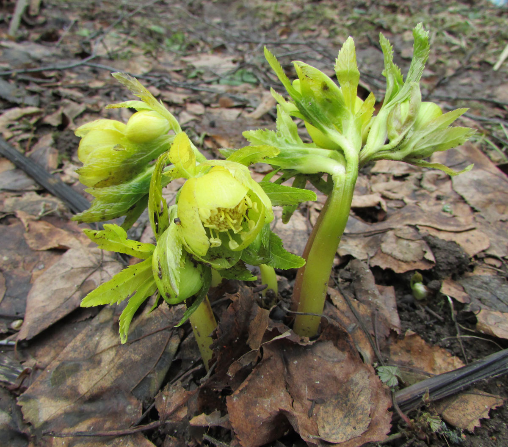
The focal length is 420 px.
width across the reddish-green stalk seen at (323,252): 11mm
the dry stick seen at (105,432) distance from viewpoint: 160mm
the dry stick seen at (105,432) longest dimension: 45mm
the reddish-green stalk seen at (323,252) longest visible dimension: 73mm
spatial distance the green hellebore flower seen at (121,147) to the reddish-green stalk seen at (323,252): 84mm
